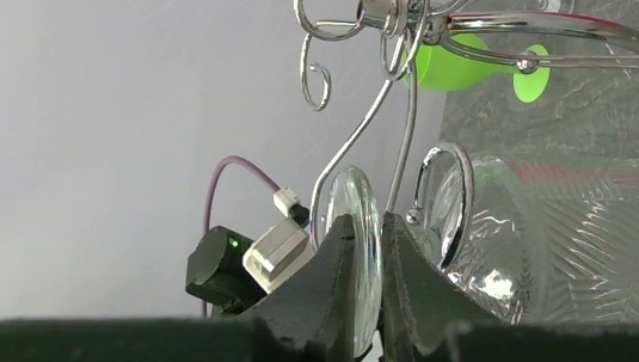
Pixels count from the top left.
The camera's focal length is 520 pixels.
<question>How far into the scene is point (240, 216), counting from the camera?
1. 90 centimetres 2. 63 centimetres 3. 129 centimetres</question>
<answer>1.</answer>
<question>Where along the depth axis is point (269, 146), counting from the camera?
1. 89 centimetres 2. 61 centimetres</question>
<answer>1.</answer>
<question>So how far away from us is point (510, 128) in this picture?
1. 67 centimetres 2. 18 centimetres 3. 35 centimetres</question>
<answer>1.</answer>
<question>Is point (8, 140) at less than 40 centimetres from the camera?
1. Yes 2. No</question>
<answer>2.</answer>
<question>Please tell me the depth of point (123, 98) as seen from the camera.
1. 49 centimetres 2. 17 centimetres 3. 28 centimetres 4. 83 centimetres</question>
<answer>4.</answer>
